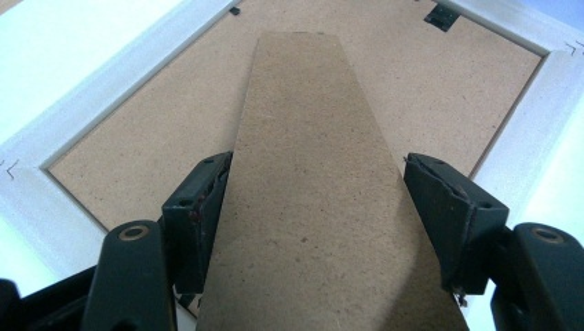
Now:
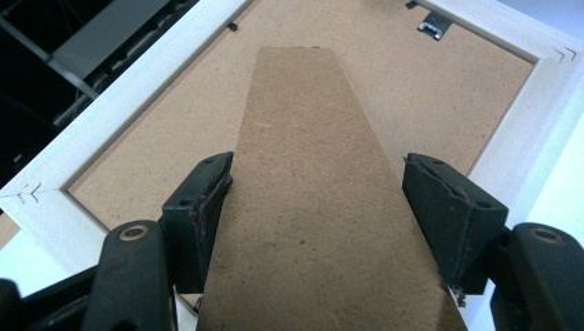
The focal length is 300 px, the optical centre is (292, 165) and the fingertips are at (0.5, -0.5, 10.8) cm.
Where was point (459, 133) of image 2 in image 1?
[468, 122]
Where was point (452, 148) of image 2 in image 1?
[462, 137]
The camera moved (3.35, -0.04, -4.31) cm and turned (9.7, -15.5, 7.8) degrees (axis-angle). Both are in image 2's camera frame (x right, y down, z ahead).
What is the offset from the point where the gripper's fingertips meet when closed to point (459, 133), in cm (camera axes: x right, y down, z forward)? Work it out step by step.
In image 1: (468, 122)
Lens distortion: small
Without the rotation = (468, 122) rotated by (-9.7, 15.5, -7.8) degrees = (590, 135)
Disparity in x = 590 − 459 = 131 px
Pixels from centre = 590 − 292 = 298 px
Depth = (focal length × move right − pixels from centre × move ahead) ÷ disparity = (300 × 3.35 − 298 × (-4.31)) ÷ 131 = (1005 − (-1284.38)) ÷ 131 = 2289.38 ÷ 131 = 17.5 cm
Right of the camera = (x − centre x) × depth ÷ focal length = (459 − 292) × 17.5 ÷ 300 = 9.7 cm
Down from the camera = (y − centre y) × depth ÷ focal length = (133 − 165) × 17.5 ÷ 300 = -1.9 cm
Offset = (right, down, depth) − fingertips = (9.7, -1.9, 17.5) − (0.5, -0.5, 10.8) = (9.2, -1.4, 6.7) cm
If I closed now, would that point be between the fingertips? no
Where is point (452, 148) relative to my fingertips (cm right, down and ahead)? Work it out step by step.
In image 1: (462, 137)
Lens distortion: small
Without the rotation = (462, 137) rotated by (-9.7, 15.5, -7.8) degrees = (586, 153)
Disparity in x = 586 − 452 = 134 px
Pixels from centre = 586 − 292 = 294 px
Depth = (focal length × move right − pixels from centre × move ahead) ÷ disparity = (300 × 3.35 − 294 × (-4.31)) ÷ 134 = (1005 − (-1267.14)) ÷ 134 = 2272.14 ÷ 134 = 17.0 cm
Right of the camera = (x − centre x) × depth ÷ focal length = (452 − 292) × 17.0 ÷ 300 = 9.1 cm
Down from the camera = (y − centre y) × depth ÷ focal length = (148 − 165) × 17.0 ÷ 300 = -1.0 cm
Offset = (right, down, depth) − fingertips = (9.1, -1.0, 17.0) − (0.5, -0.5, 10.8) = (8.6, -0.5, 6.2) cm
If I closed now, would that point be between the fingertips? no
